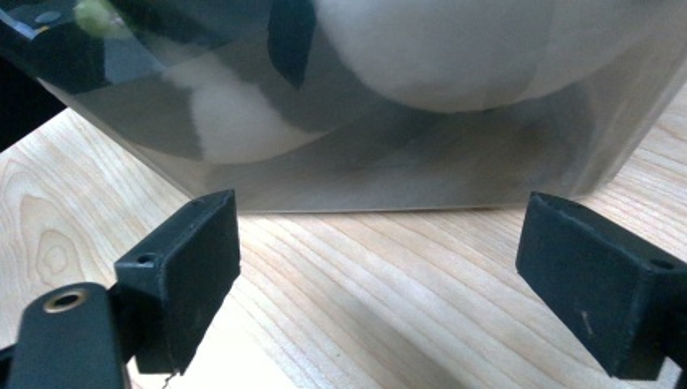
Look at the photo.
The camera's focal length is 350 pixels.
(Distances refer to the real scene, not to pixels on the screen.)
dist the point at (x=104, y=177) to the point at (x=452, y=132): 241 millimetres
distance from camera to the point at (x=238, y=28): 75 millimetres
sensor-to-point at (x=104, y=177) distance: 238 millimetres
